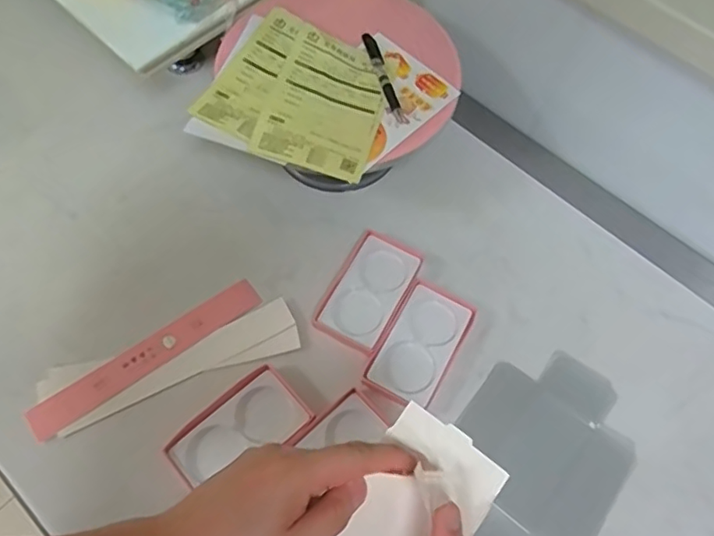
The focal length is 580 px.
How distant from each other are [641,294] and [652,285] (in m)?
0.023

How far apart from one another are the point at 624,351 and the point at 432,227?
0.913 ft

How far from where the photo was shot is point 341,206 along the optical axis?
768 mm

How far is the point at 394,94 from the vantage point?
67.2cm

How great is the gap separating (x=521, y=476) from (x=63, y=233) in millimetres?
620

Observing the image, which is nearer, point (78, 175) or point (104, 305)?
point (104, 305)

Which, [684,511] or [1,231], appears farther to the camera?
[1,231]

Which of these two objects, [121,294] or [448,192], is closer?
[121,294]

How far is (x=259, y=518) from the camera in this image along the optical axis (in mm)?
315

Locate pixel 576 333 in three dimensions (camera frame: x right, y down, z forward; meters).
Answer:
(0.268, 0.081, 0.705)

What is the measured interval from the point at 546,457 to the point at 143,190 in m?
0.599

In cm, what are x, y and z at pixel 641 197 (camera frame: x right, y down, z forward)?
(37.9, -9.4, 77.0)

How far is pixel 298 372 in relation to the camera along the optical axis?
2.212 ft

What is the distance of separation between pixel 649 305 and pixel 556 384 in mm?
166

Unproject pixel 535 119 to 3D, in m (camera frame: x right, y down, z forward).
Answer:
(0.247, -0.206, 0.800)

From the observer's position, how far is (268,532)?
31.4cm

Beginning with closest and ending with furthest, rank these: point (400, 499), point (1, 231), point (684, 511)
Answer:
point (400, 499) → point (684, 511) → point (1, 231)

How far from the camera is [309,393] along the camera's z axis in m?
0.669

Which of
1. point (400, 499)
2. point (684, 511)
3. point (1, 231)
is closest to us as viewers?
point (400, 499)

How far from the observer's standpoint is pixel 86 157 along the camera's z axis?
77.8cm

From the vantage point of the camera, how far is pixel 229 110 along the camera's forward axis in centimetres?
64.7

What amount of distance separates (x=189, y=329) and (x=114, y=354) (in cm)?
8.7

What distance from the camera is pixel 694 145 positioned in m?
0.667
